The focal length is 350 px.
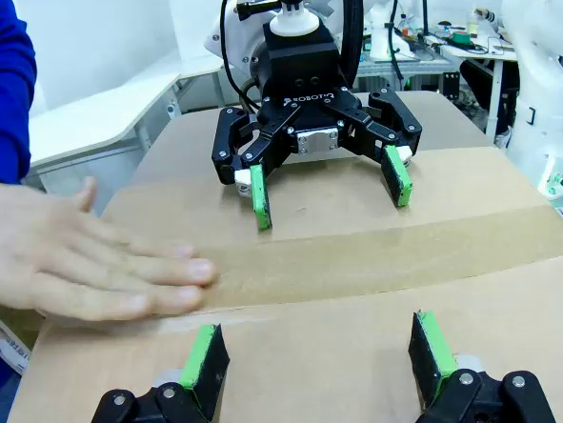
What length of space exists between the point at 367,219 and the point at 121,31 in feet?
7.72

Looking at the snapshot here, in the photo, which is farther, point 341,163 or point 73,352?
point 341,163

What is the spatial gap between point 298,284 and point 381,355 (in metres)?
0.07

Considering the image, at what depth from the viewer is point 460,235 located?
196 millimetres

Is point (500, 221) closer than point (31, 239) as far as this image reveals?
No

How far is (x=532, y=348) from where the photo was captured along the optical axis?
0.381 feet

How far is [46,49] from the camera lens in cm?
124.8

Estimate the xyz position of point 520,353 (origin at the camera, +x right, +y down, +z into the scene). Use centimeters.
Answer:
(10.5, 6.2, 11.6)

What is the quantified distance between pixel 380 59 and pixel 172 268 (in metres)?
1.55

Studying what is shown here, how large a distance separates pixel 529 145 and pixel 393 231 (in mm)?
542

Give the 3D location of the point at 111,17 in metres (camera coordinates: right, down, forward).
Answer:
(-1.088, -1.248, 1.784)

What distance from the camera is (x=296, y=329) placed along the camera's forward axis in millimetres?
149

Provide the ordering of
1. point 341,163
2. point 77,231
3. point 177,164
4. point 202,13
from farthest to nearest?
point 202,13, point 177,164, point 341,163, point 77,231

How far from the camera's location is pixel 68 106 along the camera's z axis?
1.13 m

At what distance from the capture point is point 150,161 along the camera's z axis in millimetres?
567

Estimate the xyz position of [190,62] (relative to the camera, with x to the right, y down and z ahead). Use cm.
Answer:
(-48.3, -78.7, 166.6)

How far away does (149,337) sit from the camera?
0.534ft

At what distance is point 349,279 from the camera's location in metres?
0.18

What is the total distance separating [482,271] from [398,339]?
0.06 meters

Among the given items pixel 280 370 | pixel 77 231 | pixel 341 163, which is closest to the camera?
pixel 280 370

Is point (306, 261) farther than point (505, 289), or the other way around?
point (306, 261)

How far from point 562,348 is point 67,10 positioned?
2103 mm

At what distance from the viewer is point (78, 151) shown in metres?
0.70
